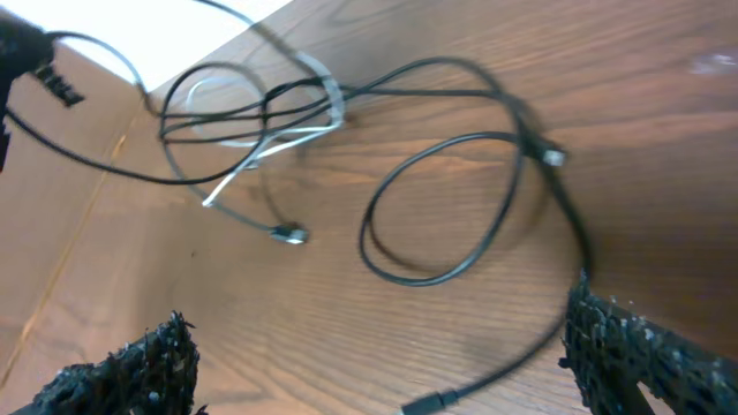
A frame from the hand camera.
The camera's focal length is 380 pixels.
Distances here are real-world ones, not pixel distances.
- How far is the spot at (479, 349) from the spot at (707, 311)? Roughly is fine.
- ~4 in
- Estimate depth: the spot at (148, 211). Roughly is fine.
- ~24 in
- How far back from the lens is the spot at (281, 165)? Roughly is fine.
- ~16 in
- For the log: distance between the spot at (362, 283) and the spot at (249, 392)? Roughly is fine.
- ~5 in
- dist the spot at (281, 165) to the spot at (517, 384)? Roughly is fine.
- ~12 in
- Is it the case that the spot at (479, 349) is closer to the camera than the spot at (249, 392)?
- Yes
